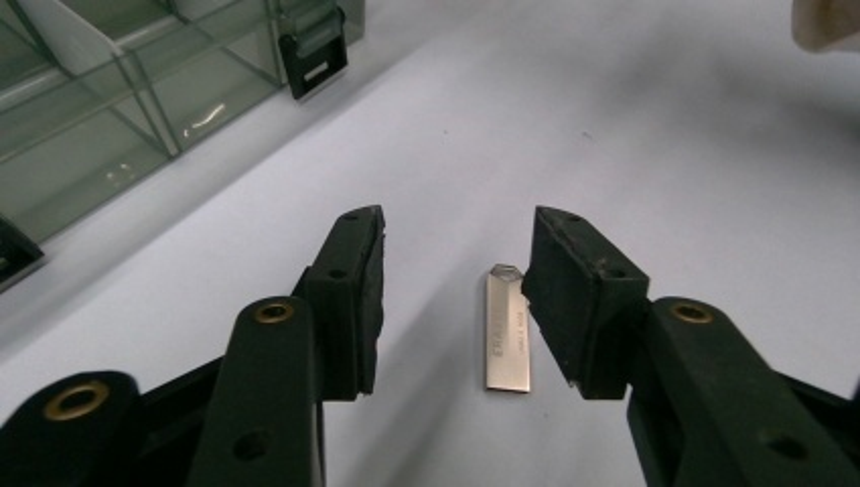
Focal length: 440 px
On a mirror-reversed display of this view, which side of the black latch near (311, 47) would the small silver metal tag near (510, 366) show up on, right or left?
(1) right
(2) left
(2) left

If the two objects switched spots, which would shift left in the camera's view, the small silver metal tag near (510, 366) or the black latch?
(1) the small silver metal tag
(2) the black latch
(1) the small silver metal tag

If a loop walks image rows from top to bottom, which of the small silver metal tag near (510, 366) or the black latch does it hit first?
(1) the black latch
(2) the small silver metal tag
(1) the black latch

